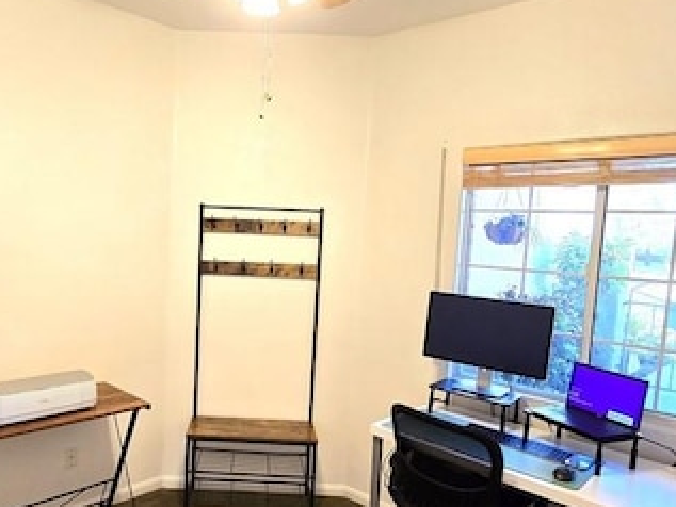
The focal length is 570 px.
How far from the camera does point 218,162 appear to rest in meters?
3.22

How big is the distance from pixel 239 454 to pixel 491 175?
2.09 meters

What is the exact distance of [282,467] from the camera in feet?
11.0

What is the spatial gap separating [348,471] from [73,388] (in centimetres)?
173

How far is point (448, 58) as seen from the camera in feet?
10.0

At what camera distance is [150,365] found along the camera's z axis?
10.4ft

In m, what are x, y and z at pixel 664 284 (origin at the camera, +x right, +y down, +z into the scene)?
(1.29, 0.14, 2.59)

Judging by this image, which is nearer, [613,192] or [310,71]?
[613,192]

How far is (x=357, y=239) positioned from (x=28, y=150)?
1807 mm

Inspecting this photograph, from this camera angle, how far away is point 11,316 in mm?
2507

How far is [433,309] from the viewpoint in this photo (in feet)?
9.30

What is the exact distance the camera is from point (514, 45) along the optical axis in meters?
2.86

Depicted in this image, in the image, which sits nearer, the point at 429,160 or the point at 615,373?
the point at 615,373

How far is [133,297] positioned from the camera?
305 centimetres

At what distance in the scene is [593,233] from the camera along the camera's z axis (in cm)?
273

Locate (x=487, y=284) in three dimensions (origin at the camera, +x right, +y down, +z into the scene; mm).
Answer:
(717, 166, 3056)

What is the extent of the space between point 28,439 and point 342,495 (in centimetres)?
181

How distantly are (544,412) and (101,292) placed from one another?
7.19ft

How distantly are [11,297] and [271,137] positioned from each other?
1625 mm

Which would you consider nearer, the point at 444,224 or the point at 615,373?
the point at 615,373

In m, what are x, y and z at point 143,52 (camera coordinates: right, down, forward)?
(-1.06, -1.08, 3.00)
